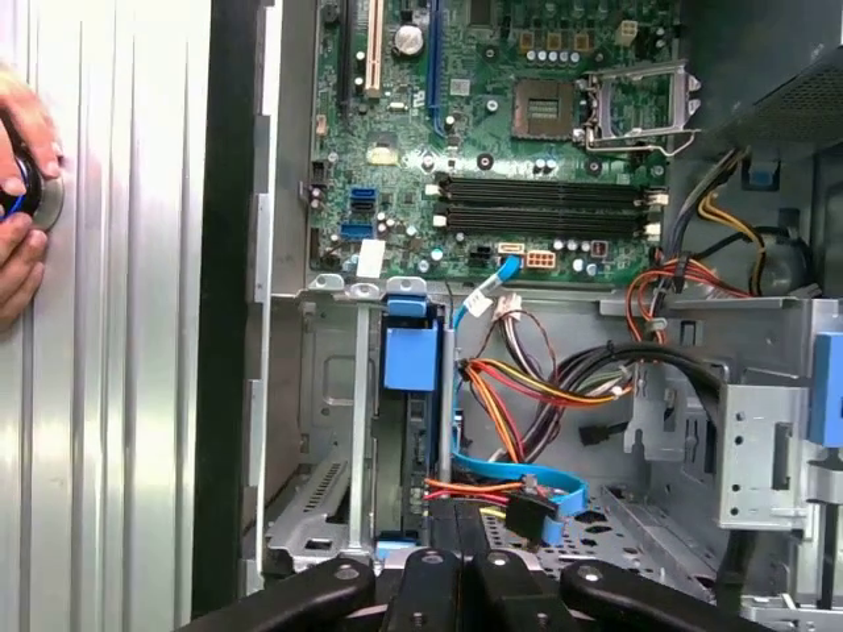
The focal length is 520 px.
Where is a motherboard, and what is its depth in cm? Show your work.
Pixel: (488, 131)
Opposite edges: (314, 132), (670, 143)
Span in the image = √((670 − 314)² + (143 − 132)²) = 356 px
Real span ≈ 23.9 cm
Depth = focal length × real span ÷ span in the image = 520 × 23.9 ÷ 356 = 34.9 cm
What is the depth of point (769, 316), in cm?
24.2
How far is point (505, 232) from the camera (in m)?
0.358
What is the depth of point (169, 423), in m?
0.388
